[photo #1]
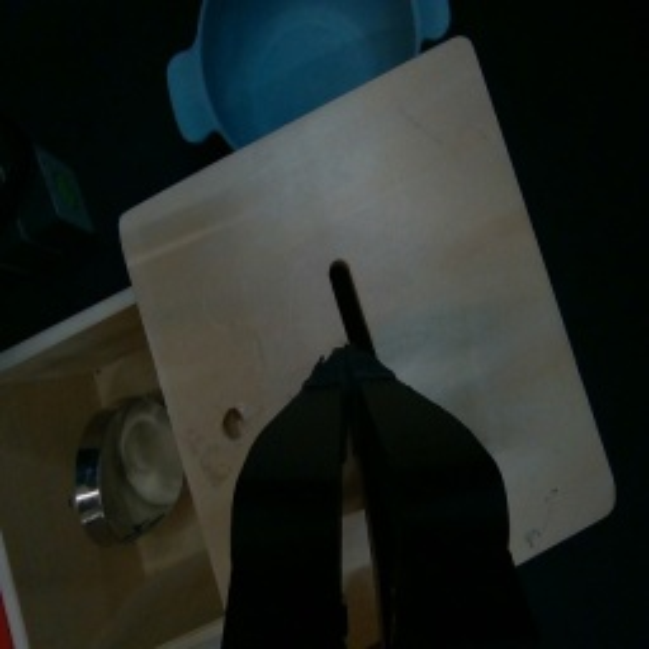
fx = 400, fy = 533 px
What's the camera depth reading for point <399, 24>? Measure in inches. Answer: 8.7in
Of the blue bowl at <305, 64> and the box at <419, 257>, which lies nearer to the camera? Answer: The box
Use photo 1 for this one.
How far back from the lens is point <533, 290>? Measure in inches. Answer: 5.7in
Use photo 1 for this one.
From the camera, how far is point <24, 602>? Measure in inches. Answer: 6.5in
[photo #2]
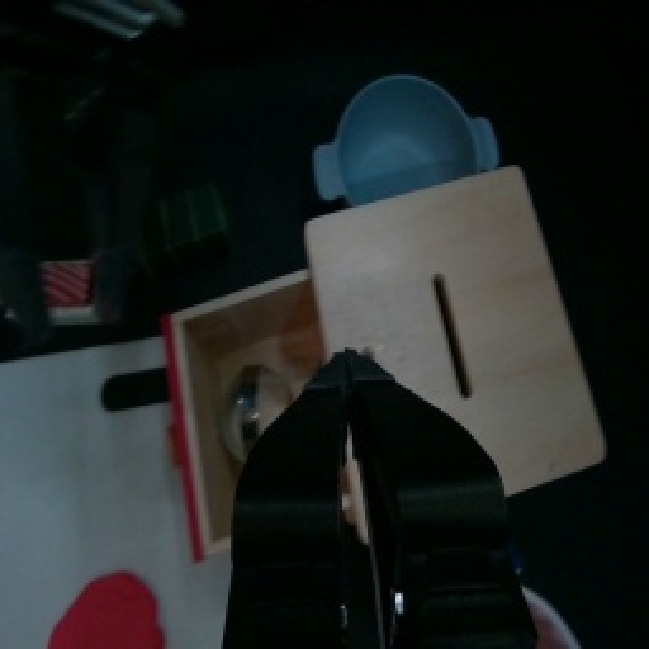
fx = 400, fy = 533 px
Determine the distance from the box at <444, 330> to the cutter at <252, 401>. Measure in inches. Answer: 5.3in
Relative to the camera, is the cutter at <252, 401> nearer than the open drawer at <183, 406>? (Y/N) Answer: N
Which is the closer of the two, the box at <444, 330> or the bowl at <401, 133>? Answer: The box
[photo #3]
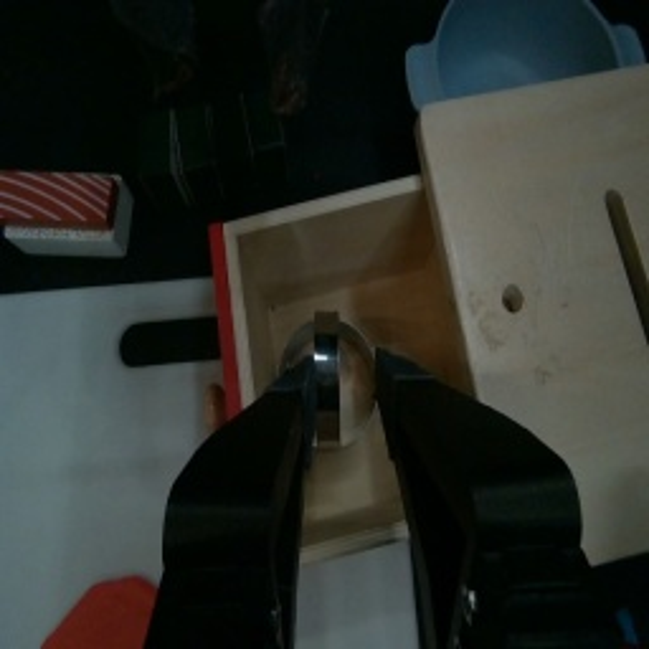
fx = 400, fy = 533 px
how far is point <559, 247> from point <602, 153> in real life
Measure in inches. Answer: 1.6in
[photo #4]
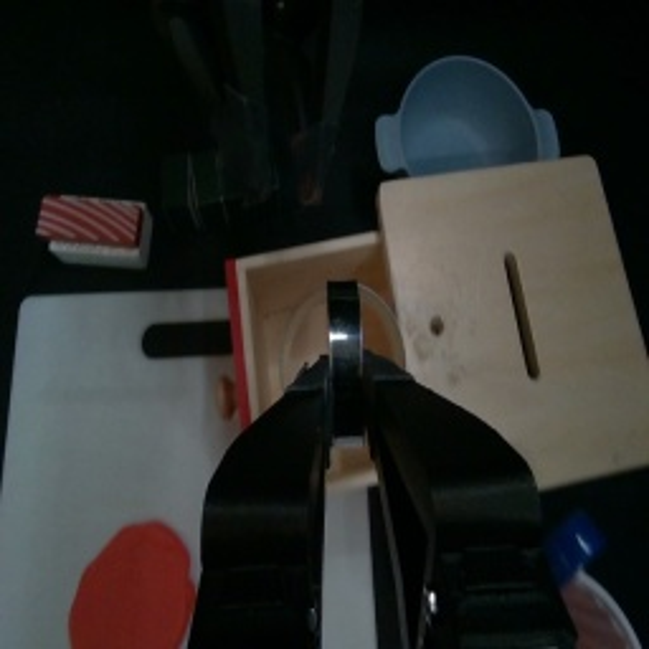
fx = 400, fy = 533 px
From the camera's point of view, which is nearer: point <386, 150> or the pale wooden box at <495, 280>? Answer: The pale wooden box at <495, 280>
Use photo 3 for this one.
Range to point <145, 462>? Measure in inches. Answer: 9.5in
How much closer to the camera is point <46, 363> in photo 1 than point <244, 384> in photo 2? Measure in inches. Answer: 3.8in
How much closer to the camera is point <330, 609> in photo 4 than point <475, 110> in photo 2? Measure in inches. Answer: 4.7in
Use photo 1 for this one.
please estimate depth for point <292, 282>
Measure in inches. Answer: 5.7in
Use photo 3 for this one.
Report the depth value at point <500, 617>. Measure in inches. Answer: 2.5in
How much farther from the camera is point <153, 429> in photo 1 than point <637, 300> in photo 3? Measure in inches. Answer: 2.2in
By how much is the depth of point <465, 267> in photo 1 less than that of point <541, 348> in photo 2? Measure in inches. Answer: 3.7in
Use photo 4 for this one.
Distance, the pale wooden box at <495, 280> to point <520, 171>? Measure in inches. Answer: 2.4in
